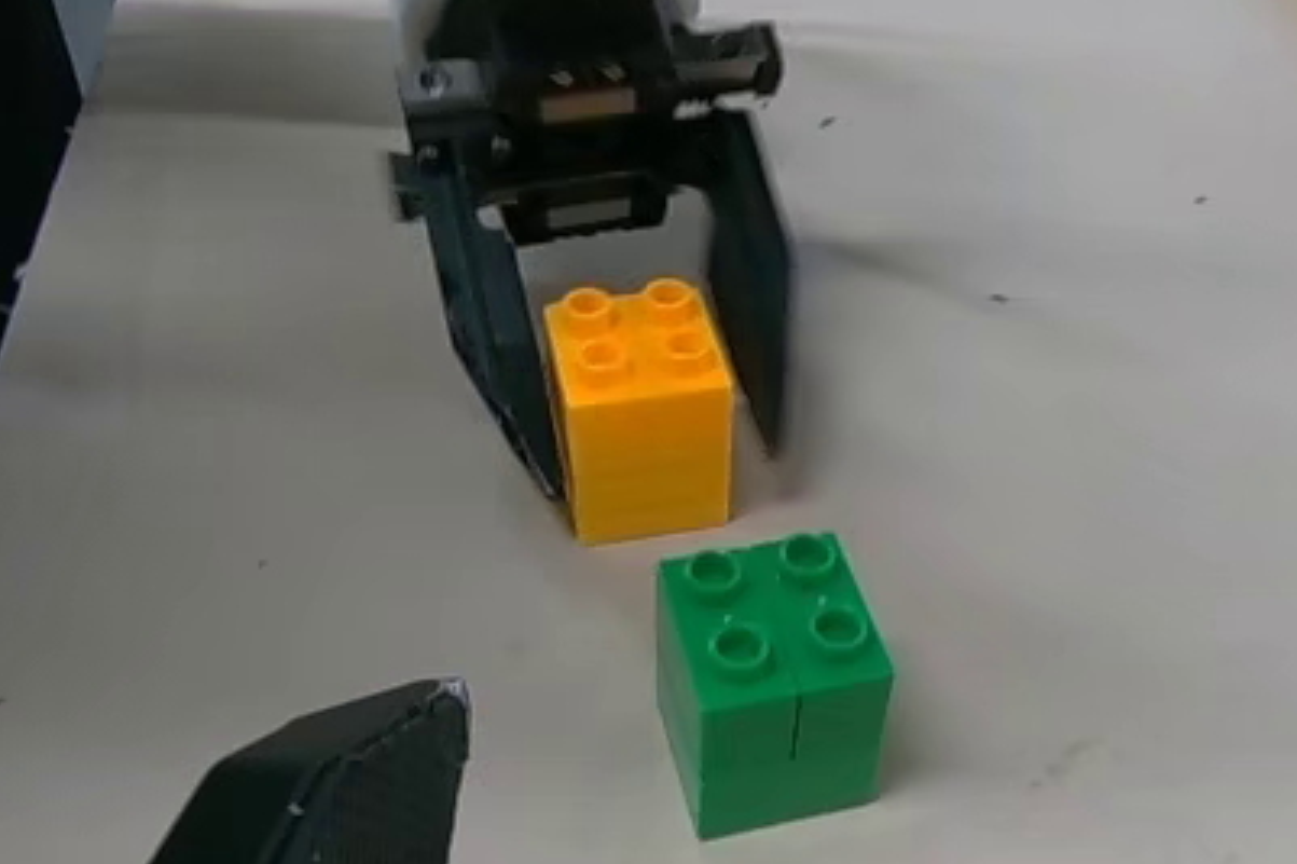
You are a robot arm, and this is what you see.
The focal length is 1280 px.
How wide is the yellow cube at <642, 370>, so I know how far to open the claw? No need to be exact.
3 cm
